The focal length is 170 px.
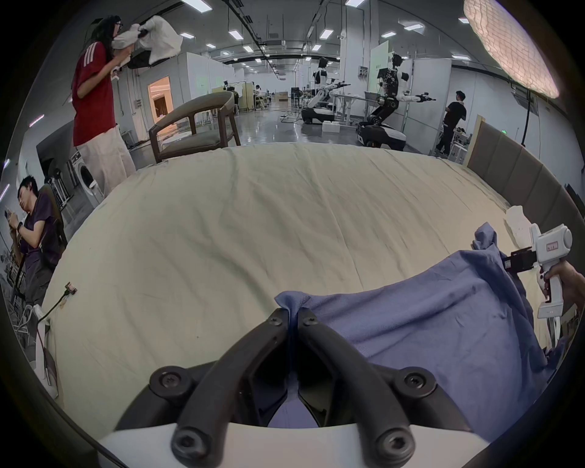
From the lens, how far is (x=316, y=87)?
269.9cm

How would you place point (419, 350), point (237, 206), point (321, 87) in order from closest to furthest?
point (419, 350), point (237, 206), point (321, 87)

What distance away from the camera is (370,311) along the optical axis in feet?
0.54

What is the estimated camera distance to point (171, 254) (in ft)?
0.81

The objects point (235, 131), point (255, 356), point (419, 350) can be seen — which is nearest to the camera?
point (255, 356)

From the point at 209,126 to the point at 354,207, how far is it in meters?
5.16

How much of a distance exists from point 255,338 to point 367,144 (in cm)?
259.0

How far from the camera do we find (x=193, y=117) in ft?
3.46

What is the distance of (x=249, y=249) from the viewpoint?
259mm

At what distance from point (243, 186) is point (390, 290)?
1.201 ft

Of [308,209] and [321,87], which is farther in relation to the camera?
[321,87]

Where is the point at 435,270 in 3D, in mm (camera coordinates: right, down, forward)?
(226, 57, 210)

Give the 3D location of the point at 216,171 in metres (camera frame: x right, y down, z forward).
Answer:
(-0.230, -0.188, 0.466)

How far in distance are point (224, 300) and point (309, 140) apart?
2.65 m

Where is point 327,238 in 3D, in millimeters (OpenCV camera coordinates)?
(57, 7, 275)

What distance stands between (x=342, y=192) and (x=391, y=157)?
1.379ft

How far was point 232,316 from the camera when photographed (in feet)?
0.61

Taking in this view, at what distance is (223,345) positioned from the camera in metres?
0.16

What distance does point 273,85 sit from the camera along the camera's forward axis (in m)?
5.13

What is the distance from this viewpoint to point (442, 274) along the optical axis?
0.20m

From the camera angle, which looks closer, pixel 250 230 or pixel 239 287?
pixel 239 287

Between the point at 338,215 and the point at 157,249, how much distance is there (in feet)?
1.13

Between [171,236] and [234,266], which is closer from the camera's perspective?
[234,266]
